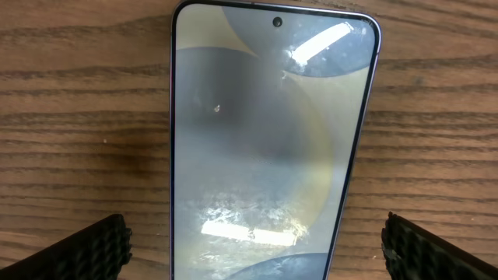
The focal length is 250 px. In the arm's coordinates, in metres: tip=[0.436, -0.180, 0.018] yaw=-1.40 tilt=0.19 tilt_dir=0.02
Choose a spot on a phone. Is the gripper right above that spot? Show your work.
Phone: at (268, 148)
Going straight down, the gripper lands at: (246, 204)
Error right in the image: about 0.010 m
Error up in the image: about 0.027 m
Image right, in the arm's axes = (cos(yaw), sin(yaw)) = (cos(-1.40), sin(-1.40)) = (0.170, -0.985)
Image up, in the arm's axes = (-sin(yaw), cos(yaw)) = (0.985, 0.170)
Move = error right * image right + error up * image up = 0.010 * (0.170, -0.985) + 0.027 * (0.985, 0.170) = (0.028, -0.005) m
Goal = tip + move = (0.436, -0.180) + (0.028, -0.005) = (0.464, -0.185) m
Distance to move = sqrt(0.028^2 + (-0.005)^2) = 0.028 m
Lined up (within 0.02 m)? 0.028 >= 0.02, so no
